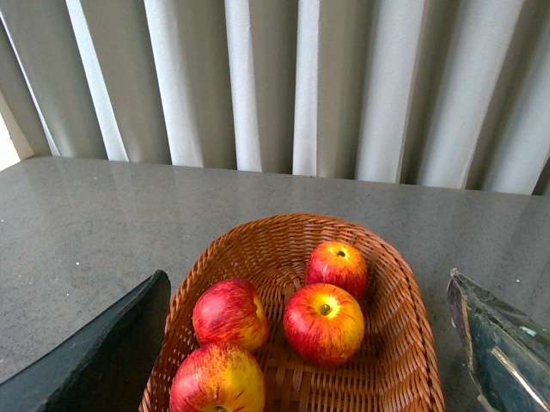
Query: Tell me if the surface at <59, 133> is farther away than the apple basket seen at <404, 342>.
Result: yes
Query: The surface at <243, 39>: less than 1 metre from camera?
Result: yes
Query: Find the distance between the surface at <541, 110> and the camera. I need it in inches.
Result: 22.2 inches
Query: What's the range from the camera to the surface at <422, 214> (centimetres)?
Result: 58.4 centimetres
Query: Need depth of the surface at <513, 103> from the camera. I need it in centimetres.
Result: 59.8 centimetres
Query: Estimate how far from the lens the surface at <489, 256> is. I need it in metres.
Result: 0.487 metres
